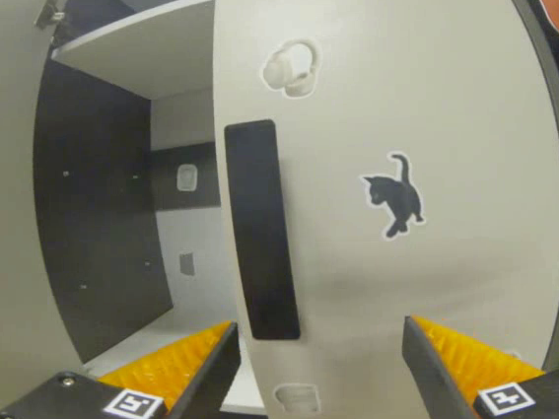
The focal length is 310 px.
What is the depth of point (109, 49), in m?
0.299
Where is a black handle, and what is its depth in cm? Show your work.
Pixel: (251, 163)
Endpoints: (234, 235), (286, 228)
Size in pixels = √((286 − 234)² + (235 − 228)²) = 52 px
Actual size ≈ 2.9 cm
Distance from the camera = focal length × actual size ÷ size in pixels = 310 × 2.9 ÷ 52 = 17.3 cm
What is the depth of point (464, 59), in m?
0.186
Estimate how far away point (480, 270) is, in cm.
18.8
